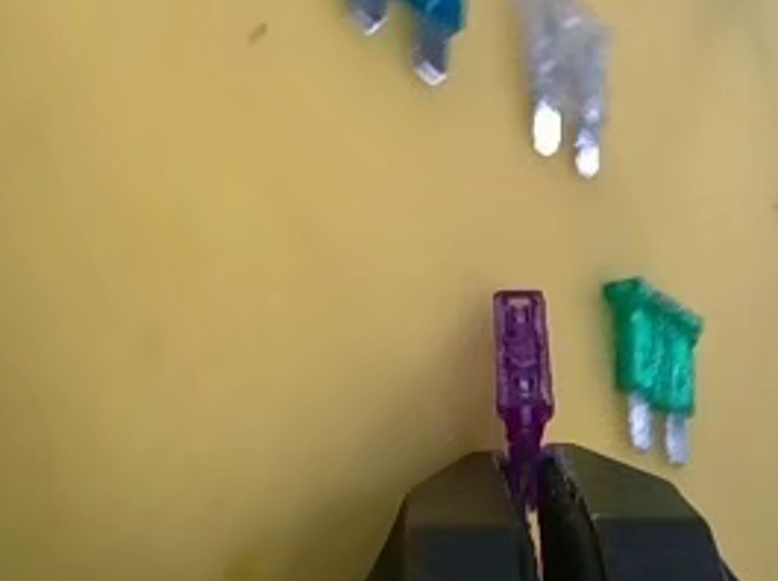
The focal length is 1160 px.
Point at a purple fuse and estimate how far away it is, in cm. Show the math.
Pixel: (518, 362)
Edges: (516, 290), (532, 510)
Size in the image = √((532 − 516)² + (510 − 290)²) = 221 px
True size ≈ 2.0 cm
Distance = focal length × true size / size in the image = 1160 × 2.0 / 221 = 10.5 cm
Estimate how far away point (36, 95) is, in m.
0.071
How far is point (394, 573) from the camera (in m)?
0.077
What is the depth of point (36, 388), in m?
0.067
